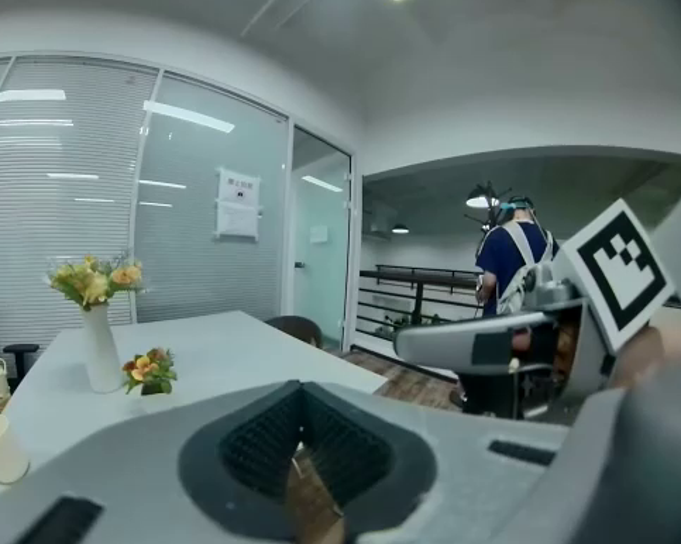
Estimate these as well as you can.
Q: For point 339,88 and point 213,216, whose distance to the camera is larger?
A: Point 339,88 is further away.
Q: the camera and point 402,155 less than 100cm apart?
A: no
Q: Which would the camera see as farther away: point 144,306 or point 308,269?
A: Point 308,269 is deeper.
Q: If you measured from the camera, how much farther would point 315,293 be than point 126,345 in centimetres?
A: Around 214cm, I think.
